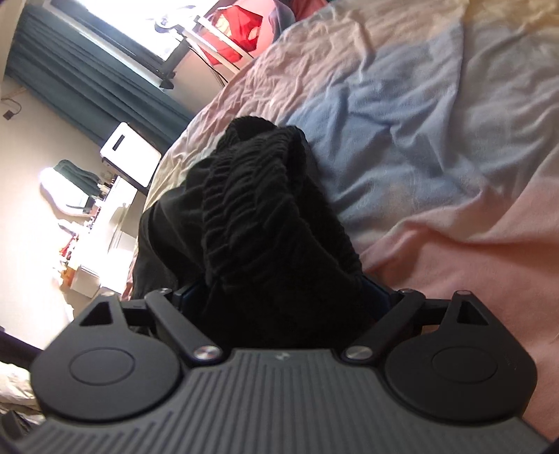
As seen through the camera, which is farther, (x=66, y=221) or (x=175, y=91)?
(x=175, y=91)

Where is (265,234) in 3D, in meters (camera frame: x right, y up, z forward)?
(-0.008, -0.006, 0.102)

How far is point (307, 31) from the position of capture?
0.462 m

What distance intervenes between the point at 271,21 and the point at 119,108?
1385 mm

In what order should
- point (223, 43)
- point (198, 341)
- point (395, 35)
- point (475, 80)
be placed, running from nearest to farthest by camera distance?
point (198, 341) < point (475, 80) < point (395, 35) < point (223, 43)

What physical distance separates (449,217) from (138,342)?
0.160m

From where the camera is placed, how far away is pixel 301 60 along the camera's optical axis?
0.423m

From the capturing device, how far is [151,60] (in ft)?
5.079

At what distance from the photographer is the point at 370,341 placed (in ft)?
0.203

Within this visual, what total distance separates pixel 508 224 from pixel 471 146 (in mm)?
65

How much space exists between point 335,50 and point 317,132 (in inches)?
7.89

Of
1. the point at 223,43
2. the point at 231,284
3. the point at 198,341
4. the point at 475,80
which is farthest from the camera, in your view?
the point at 223,43

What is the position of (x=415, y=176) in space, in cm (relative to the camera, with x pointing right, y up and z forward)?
(9.2, 3.0, 16.7)

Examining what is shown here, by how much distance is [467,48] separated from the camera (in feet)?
0.557

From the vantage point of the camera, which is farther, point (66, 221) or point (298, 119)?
point (66, 221)

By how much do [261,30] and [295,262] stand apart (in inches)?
60.08

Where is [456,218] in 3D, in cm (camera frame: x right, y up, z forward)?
(10.0, 0.0, 13.0)

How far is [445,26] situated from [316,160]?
24.6 centimetres

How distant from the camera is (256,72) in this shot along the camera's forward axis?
53.8cm

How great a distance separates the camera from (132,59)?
1.486m

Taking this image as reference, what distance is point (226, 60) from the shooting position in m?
1.033

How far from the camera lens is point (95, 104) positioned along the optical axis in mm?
1575

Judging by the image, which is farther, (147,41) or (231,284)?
(147,41)
